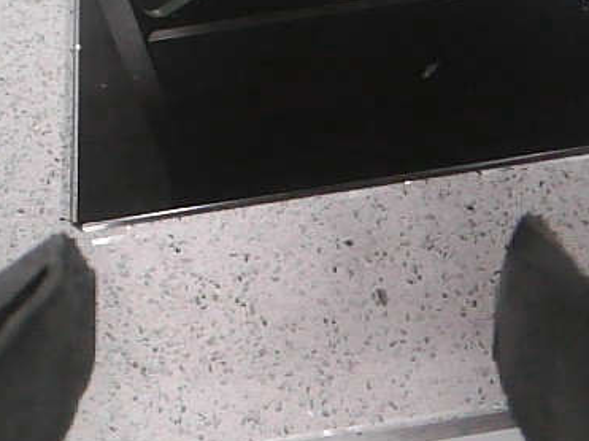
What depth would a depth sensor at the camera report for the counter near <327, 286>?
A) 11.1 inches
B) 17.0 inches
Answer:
A)
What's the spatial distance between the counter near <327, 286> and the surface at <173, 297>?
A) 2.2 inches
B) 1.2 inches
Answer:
A)
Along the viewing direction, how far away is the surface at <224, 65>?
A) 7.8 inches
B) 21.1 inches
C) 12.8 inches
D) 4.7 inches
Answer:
C)
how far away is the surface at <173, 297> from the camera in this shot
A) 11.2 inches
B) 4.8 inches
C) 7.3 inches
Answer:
A)
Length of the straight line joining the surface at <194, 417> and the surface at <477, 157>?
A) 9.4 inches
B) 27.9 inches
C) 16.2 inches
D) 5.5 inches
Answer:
D)
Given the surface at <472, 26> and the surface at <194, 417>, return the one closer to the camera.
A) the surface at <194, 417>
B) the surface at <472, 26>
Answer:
A)
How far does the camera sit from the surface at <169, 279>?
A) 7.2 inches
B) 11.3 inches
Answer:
B)
